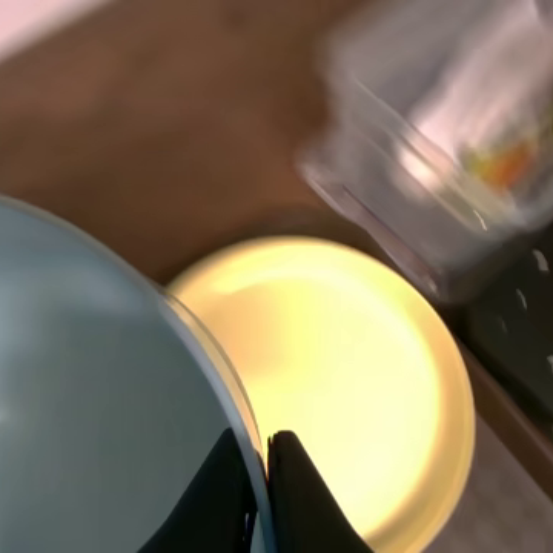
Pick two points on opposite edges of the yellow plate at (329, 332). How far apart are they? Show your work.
True span ≈ 17.7 cm
Opposite edges: (266, 240), (440, 526)
Apparent span = √((440 − 266)² + (526 − 240)²) = 335 px
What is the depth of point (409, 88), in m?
0.336
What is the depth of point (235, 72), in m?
0.378
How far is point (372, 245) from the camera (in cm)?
31.7
